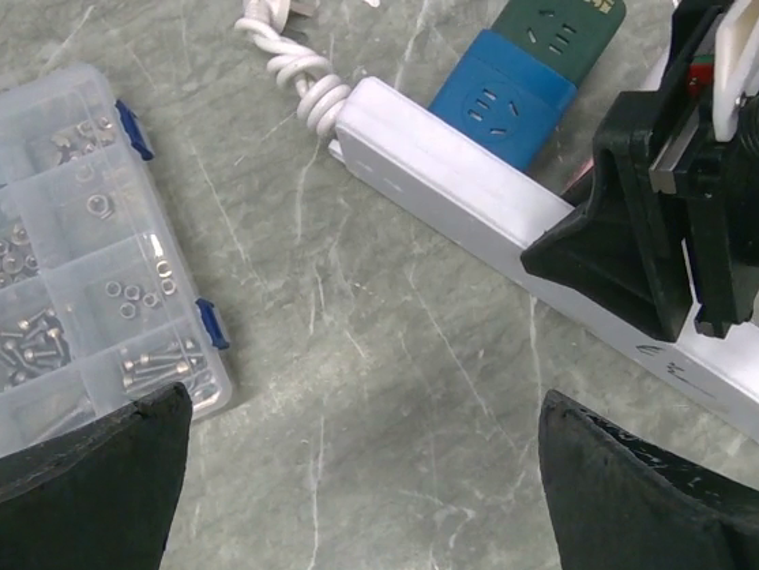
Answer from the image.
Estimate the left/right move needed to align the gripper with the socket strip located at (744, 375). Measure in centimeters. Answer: Around 17.0 cm to the right.
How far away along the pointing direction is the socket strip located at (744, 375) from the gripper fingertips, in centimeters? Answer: 7.5 cm.
